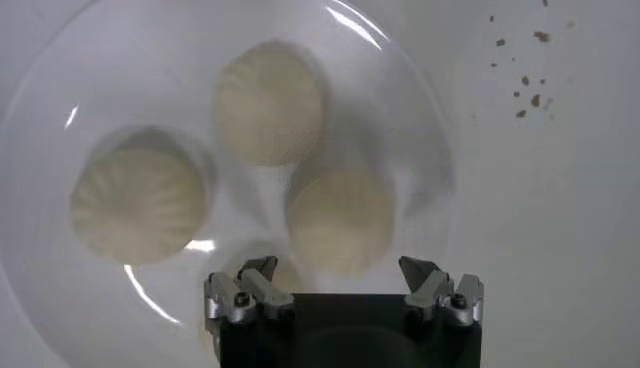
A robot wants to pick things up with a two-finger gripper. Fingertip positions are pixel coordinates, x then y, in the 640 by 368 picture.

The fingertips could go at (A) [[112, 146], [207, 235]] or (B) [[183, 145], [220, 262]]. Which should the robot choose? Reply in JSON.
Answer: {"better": "A", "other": "slips"}

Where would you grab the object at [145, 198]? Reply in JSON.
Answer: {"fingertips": [[129, 141], [171, 261]]}

